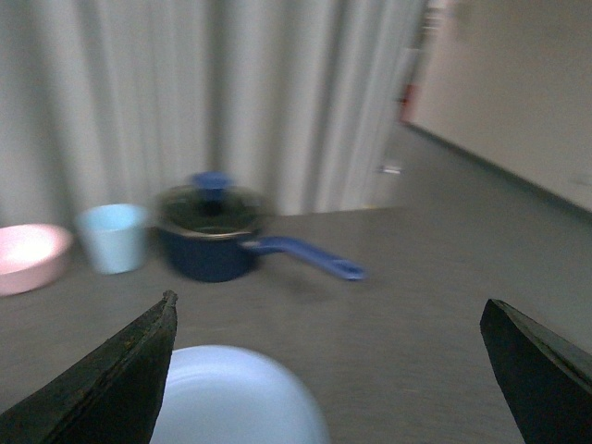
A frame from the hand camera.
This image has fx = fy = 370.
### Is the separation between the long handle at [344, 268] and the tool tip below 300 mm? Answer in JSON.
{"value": false}

